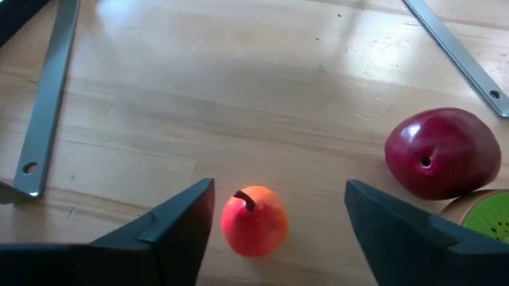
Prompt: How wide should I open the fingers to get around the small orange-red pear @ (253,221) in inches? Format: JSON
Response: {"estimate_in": 1.2}

